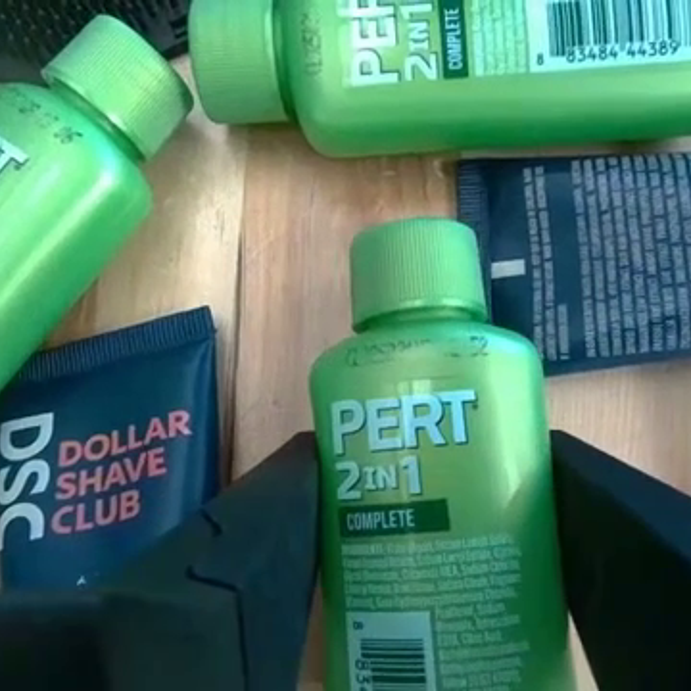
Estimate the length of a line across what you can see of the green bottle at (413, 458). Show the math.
True span ≈ 3.2 cm
Opposite edges: (321, 464), (547, 451)
Span in the image = √((547 − 321)² + (464 − 451)²) = 226 px
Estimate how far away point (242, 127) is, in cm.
12.8
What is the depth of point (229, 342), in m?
0.119
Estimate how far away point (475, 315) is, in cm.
9.6
